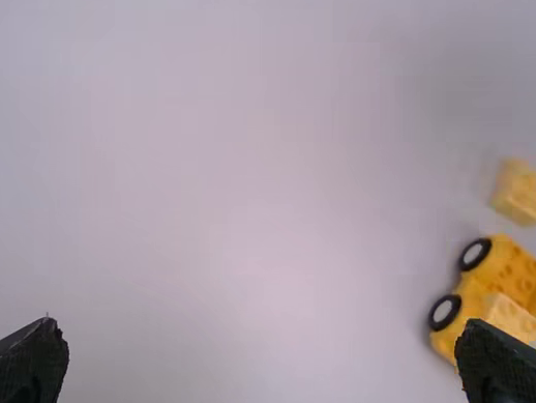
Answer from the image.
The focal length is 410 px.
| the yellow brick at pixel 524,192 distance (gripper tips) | 28 cm |
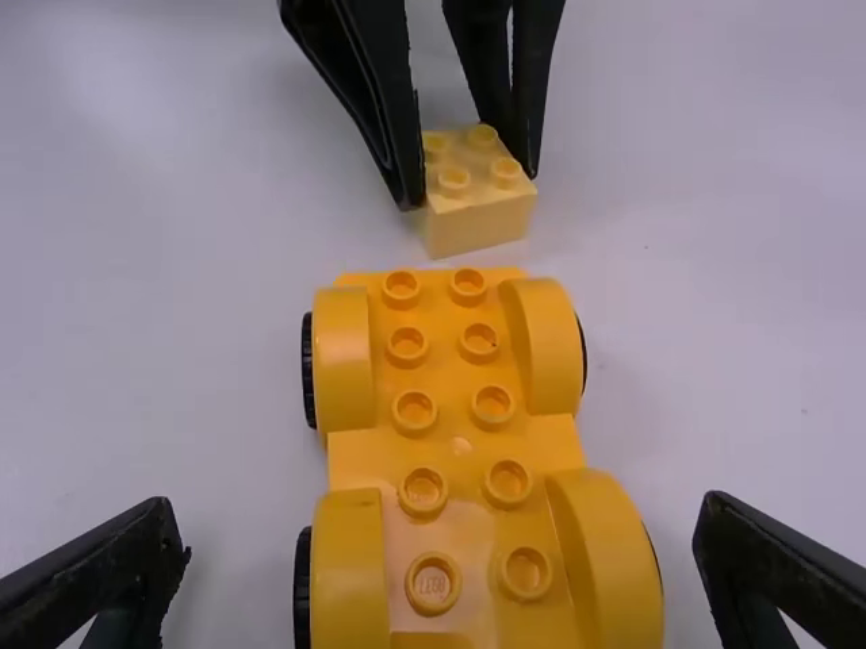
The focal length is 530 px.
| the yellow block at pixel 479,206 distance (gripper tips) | 9 cm |
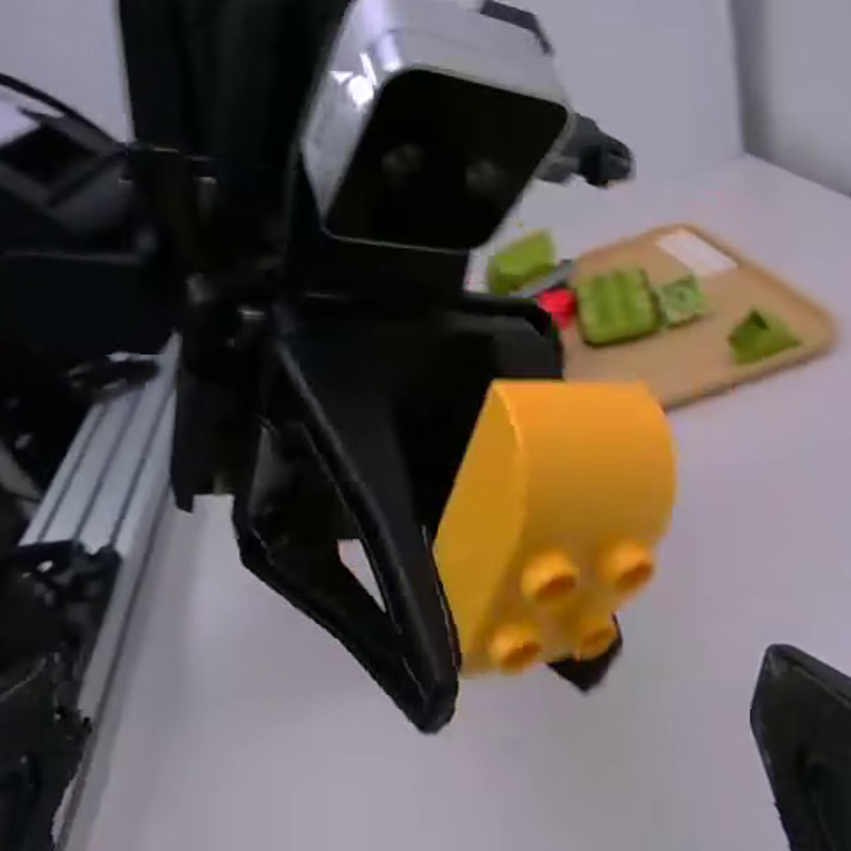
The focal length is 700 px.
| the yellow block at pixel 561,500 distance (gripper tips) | 3 cm |
